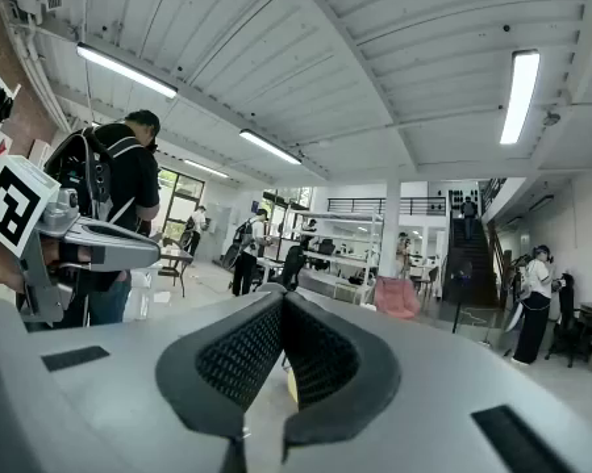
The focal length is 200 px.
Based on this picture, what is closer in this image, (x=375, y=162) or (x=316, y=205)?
(x=375, y=162)

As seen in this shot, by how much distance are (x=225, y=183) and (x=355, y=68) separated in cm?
474.7

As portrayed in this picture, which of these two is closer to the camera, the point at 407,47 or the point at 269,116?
the point at 407,47

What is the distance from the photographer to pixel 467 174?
2630mm

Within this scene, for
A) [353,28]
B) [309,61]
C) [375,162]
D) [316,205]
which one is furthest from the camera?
[316,205]

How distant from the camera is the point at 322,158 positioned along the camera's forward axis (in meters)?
3.743

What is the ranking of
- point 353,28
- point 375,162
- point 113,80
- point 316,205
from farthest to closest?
point 316,205, point 375,162, point 113,80, point 353,28

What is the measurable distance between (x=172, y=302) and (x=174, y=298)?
156 mm

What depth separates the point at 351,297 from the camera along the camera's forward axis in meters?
3.308

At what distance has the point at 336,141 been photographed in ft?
9.705

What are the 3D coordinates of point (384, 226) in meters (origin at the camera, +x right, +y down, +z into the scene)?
(1.598, -0.141, 3.473)

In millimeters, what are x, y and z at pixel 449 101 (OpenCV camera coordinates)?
(1696, -1354, 1544)

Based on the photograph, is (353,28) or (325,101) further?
(325,101)

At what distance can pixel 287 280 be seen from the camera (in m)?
3.396

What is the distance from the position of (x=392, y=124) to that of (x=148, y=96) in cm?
360.2

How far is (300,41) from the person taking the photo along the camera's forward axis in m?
1.225

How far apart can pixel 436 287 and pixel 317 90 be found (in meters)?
5.147

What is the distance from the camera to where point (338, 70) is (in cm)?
150.6

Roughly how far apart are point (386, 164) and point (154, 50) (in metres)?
4.035

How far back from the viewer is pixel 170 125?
313.9 centimetres

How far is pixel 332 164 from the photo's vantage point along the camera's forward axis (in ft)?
12.960

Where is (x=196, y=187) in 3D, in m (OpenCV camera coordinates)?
(-2.750, -1.292, 5.014)

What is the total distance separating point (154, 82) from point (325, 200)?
4.810 m
